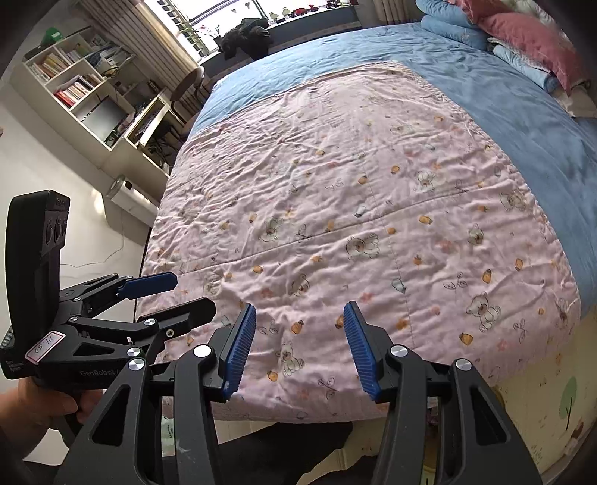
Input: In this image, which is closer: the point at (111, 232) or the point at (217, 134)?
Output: The point at (217, 134).
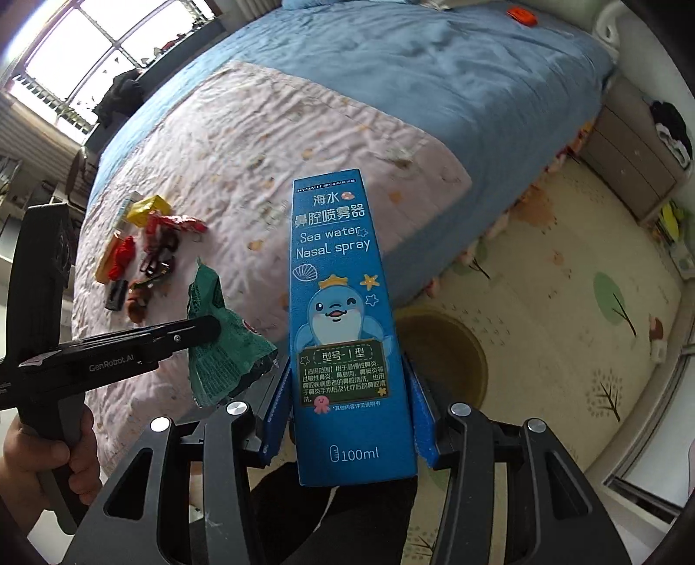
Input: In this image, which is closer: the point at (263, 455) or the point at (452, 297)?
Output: The point at (263, 455).
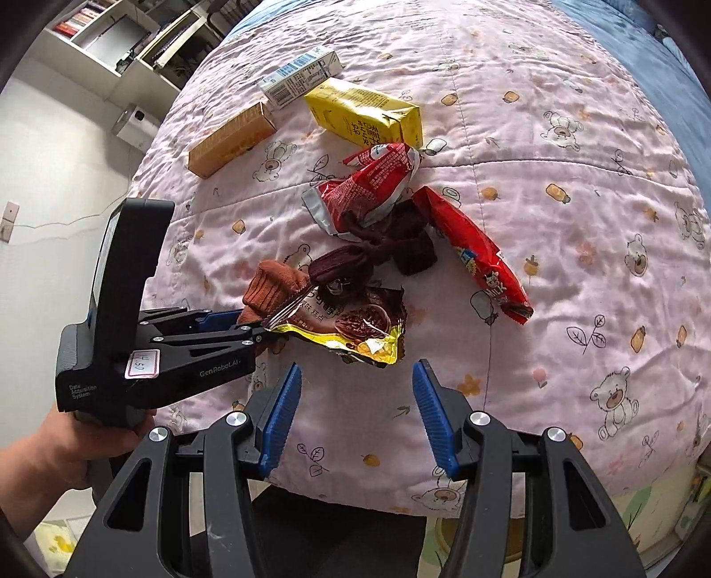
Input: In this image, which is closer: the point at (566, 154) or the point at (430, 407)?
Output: The point at (430, 407).
